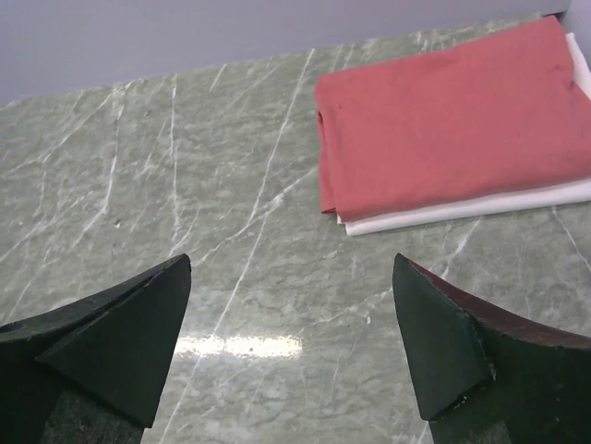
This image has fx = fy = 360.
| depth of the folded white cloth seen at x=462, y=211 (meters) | 0.390 |
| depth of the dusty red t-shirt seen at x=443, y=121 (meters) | 0.405 |
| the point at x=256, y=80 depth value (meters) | 0.570 |
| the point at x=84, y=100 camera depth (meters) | 0.648 |
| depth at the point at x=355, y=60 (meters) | 0.542 |
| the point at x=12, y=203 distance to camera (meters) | 0.572 |
